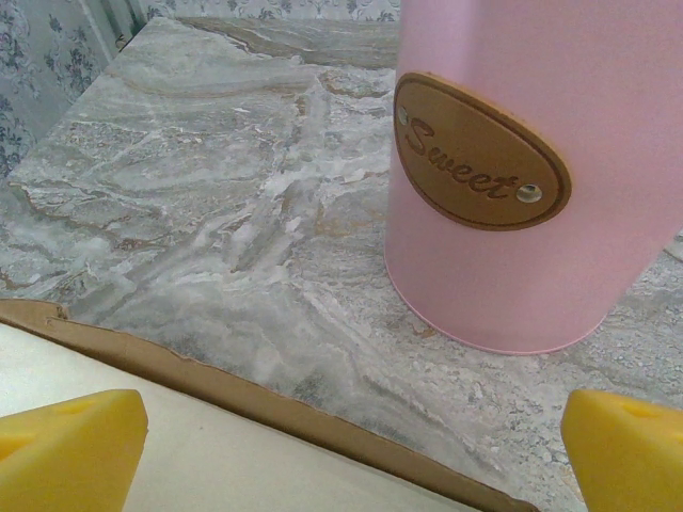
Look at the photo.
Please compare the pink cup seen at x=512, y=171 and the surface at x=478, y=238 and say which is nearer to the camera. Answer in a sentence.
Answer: From the camera's viewpoint, the closer of the pink cup seen at x=512, y=171 and the surface at x=478, y=238 is the pink cup seen at x=512, y=171.
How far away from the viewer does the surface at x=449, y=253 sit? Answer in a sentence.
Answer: Relative to the camera, the surface at x=449, y=253 sits at a depth of 5.5 inches.
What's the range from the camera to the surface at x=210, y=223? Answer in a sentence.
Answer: The z-distance from the camera to the surface at x=210, y=223 is 8.5 inches.
